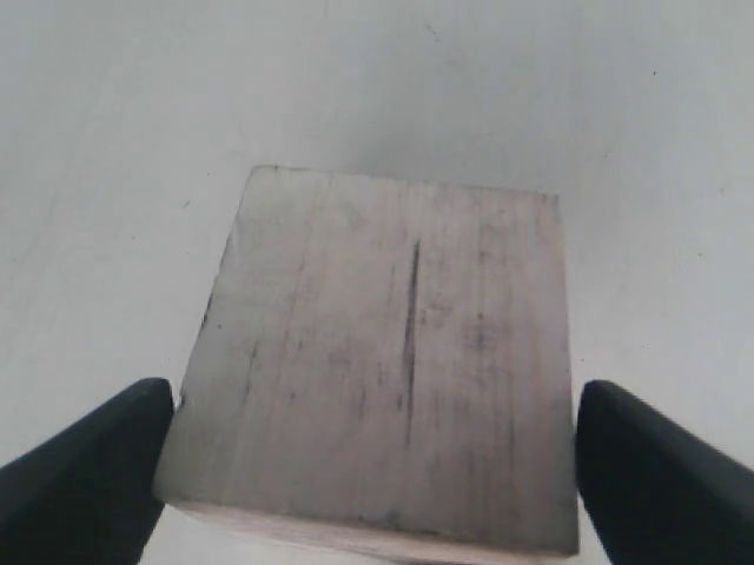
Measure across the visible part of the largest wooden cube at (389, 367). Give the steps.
True span ≈ 7.6 cm
Opposite edges: (195, 347), (570, 386)
Apparent span = √((570 − 195)² + (386 − 347)²) = 377 px
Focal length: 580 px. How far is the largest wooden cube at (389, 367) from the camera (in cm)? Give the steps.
Distance from the camera = focal length × true span ÷ apparent span = 580 × 7.6 ÷ 377 = 11.7 cm
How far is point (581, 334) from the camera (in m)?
0.210
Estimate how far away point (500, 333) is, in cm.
12.2
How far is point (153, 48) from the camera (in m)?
0.293
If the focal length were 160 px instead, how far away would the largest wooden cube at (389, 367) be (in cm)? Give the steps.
Distance from the camera = focal length × true span ÷ apparent span = 160 × 7.6 ÷ 377 = 3.2 cm
